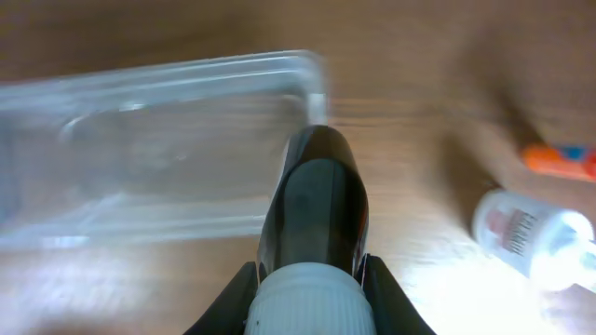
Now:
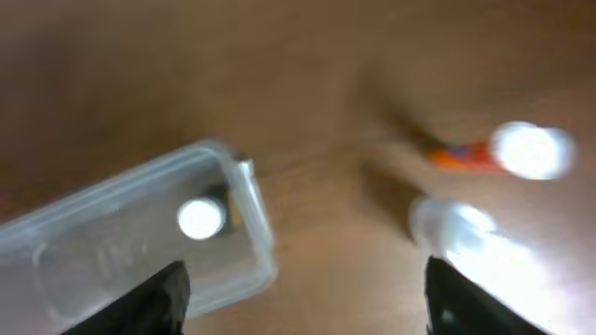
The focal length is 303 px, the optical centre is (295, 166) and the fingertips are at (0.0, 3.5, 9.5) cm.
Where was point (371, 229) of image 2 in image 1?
[430, 208]
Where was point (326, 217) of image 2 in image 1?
[387, 180]
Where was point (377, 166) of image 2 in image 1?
[461, 142]
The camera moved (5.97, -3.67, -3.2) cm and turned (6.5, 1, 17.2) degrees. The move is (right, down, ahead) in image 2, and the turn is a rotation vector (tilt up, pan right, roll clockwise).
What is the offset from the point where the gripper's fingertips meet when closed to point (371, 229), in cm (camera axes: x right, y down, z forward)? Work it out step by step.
In image 1: (430, 208)
Lens distortion: small
With the camera's turn undone = (430, 208) rotated by (-6.5, -1, -17.2) degrees = (437, 201)
Disparity in x = 437 − 371 = 66 px
Pixels from centre = 437 − 295 = 142 px
Depth = (focal length × move right − pixels from centre × move ahead) / disparity = (303 × 5.97 − 142 × (-3.2)) / 66 = (1808.91 − (-454.4)) / 66 = 2263.31 / 66 = 34.3 cm
Right of the camera = (x − centre x) × depth / focal length = (371 − 295) × 34.3 / 303 = 8.6 cm
Down from the camera = (y − centre y) × depth / focal length = (229 − 166) × 34.3 / 303 = 7.1 cm
Offset = (right, down, depth) − fingertips = (8.6, 7.1, 34.3) − (0.0, 3.5, 9.5) = (8.6, 3.6, 24.8) cm
Would closing now pinch that exact spot? no
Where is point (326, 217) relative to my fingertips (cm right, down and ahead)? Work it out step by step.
In image 1: (387, 180)
Lens distortion: small
With the camera's turn undone = (387, 180) rotated by (-6.5, -1, -17.2) degrees = (387, 187)
Disparity in x = 387 − 326 = 61 px
Pixels from centre = 387 − 295 = 92 px
Depth = (focal length × move right − pixels from centre × move ahead) / disparity = (303 × 5.97 − 92 × (-3.2)) / 61 = (1808.91 − (-294.4)) / 61 = 2103.31 / 61 = 34.5 cm
Right of the camera = (x − centre x) × depth / focal length = (326 − 295) × 34.5 / 303 = 3.5 cm
Down from the camera = (y − centre y) × depth / focal length = (217 − 166) × 34.5 / 303 = 5.8 cm
Offset = (right, down, depth) − fingertips = (3.5, 5.8, 34.5) − (0.0, 3.5, 9.5) = (3.5, 2.3, 25.0) cm
Would closing now pinch that exact spot? no
